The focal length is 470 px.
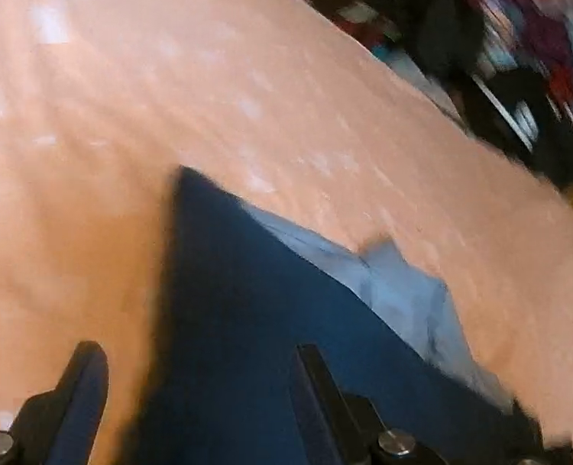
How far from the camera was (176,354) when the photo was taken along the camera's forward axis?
0.204 m

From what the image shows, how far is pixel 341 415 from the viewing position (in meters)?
0.087

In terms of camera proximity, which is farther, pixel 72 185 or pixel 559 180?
pixel 559 180

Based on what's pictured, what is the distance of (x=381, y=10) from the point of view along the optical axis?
1497 mm

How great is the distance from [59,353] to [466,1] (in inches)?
63.74

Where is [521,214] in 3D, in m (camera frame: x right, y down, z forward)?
(0.553, -0.041, 1.007)

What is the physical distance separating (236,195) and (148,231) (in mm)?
88

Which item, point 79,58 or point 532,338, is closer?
point 79,58

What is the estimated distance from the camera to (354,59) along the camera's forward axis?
891mm

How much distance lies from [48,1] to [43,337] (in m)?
0.272

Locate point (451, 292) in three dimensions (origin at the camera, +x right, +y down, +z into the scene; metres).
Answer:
(0.186, 0.065, 0.503)

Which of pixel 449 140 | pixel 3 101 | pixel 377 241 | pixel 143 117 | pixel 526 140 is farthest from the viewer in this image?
pixel 526 140

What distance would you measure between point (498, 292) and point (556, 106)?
117.8 cm

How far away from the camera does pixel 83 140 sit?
0.239m

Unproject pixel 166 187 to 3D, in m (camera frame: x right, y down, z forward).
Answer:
(-0.069, -0.026, 0.268)

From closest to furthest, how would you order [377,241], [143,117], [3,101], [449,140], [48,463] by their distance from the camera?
[48,463], [3,101], [143,117], [377,241], [449,140]

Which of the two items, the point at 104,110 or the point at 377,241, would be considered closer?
the point at 104,110

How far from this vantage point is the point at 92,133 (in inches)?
9.74

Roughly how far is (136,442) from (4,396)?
0.056 metres

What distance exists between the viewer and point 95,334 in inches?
7.22

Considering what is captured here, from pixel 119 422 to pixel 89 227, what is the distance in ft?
0.308

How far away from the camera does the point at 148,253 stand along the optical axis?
22.9cm

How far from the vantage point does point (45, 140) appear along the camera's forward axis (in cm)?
21.8
